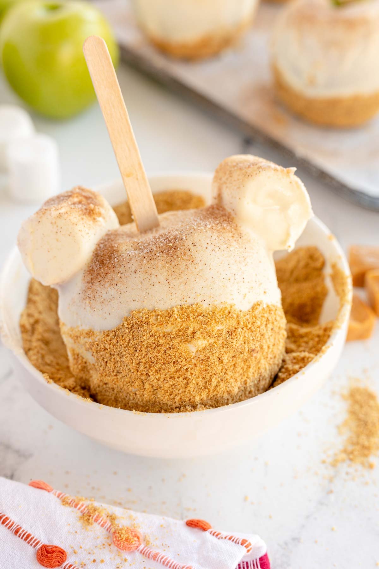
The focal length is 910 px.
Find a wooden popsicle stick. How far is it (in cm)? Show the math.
Location: (120, 133)
Endpoints: (91, 36), (149, 229)
Apparent size = sqrt((149 - 91)^2 + (229 - 36)^2) = 202 px
Actual size: about 8.1 cm
Depth = focal length * actual size / apparent size = 910 * 8.1 / 202 = 36.5 cm
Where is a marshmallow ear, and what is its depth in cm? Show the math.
Location: (64, 234)
Endpoints: (29, 271), (101, 196)
Apparent size = sqrt((101 - 29)^2 + (271 - 196)^2) = 104 px
Actual size: about 4.2 cm
Depth = focal length * actual size / apparent size = 910 * 4.2 / 104 = 36.8 cm
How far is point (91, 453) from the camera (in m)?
0.398
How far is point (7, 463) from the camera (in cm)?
39.6
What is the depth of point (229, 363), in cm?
35.4
